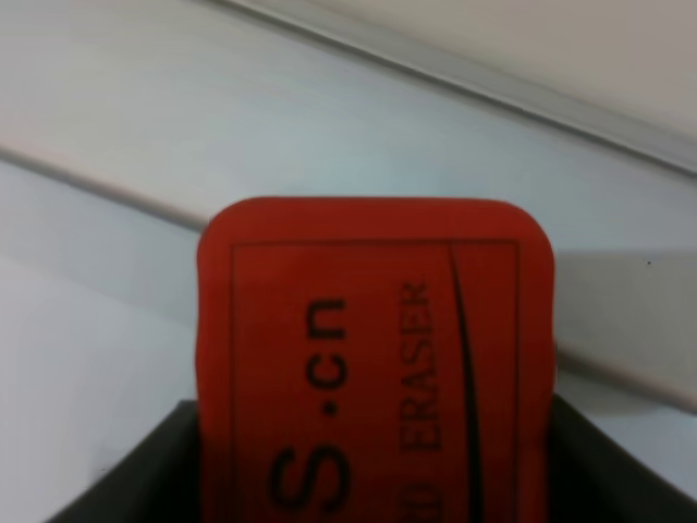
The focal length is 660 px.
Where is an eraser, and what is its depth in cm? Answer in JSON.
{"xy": [376, 361], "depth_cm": 11.1}
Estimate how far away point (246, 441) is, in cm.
11.0
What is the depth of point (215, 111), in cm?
15.1
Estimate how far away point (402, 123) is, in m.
0.15
